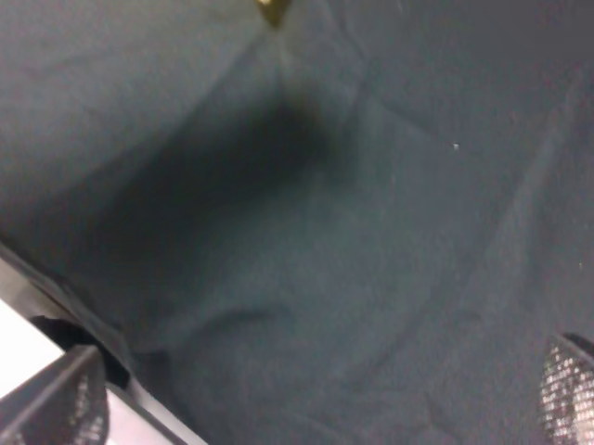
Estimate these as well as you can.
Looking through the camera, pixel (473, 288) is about 35.4 cm away.
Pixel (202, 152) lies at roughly 38.3 cm from the camera.
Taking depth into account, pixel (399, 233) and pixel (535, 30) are 18.2 cm apart.
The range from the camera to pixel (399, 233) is 36.5 cm.
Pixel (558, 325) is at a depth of 34.6 cm.
